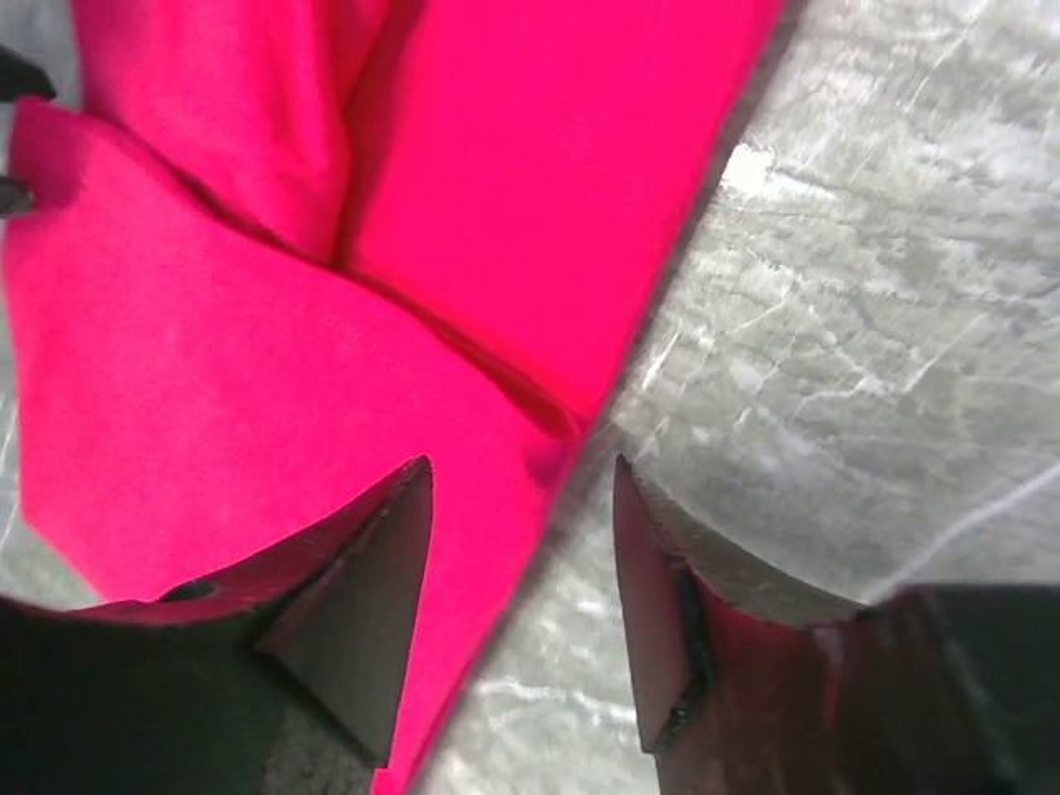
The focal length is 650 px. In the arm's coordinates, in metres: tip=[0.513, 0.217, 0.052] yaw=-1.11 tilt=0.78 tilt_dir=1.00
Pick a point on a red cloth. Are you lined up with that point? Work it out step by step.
Red cloth: pixel (340, 240)
Spot straight below the gripper: (569, 443)
Error right in the image ≈ -0.072 m
Error up in the image ≈ 0.053 m
Image right, in the arm's axes = (cos(yaw), sin(yaw)) = (cos(-1.11), sin(-1.11)) = (0.445, -0.896)
Image up, in the arm's axes = (-sin(yaw), cos(yaw)) = (0.896, 0.445)
Move = error right × image right + error up × image up = -0.072 × (0.445, -0.896) + 0.053 × (0.896, 0.445) = (0.015, 0.088) m
Goal = tip + move = (0.513, 0.217) + (0.015, 0.088) = (0.528, 0.305) m
Distance to move = √(0.015² + 0.088²) = 0.089 m
Lined up (within 0.02 m)? 0.089 ≥ 0.02, so no
